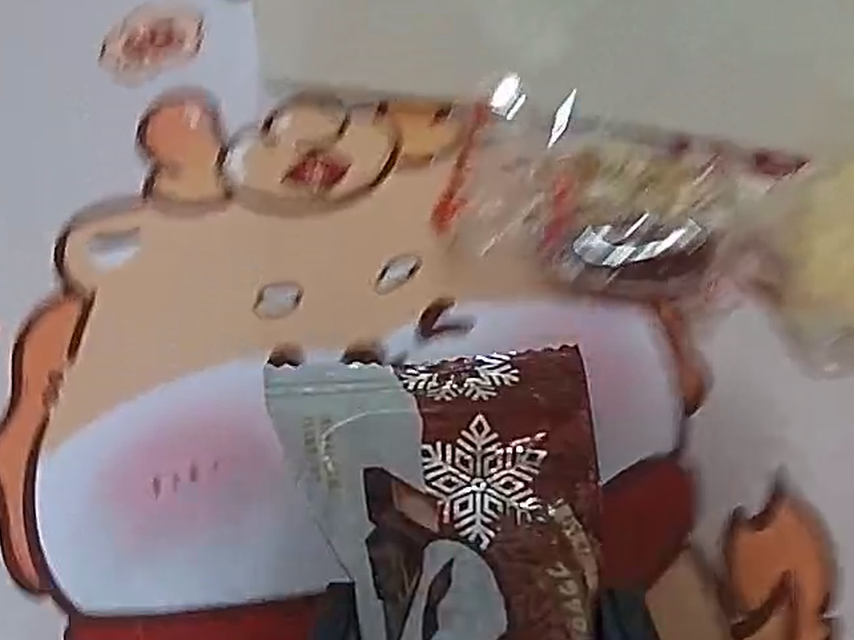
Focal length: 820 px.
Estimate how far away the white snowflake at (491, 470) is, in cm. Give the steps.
Real size ≈ 1.7 cm
Endpoints: (464, 430), (524, 516)
Size in pixels = √((524 − 464)² + (516 − 430)²) = 105 px
Depth = focal length × real size ÷ size in pixels = 820 × 1.7 ÷ 105 = 13.3 cm
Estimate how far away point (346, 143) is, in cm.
23.2
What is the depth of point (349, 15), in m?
0.207
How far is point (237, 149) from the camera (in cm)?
22.4
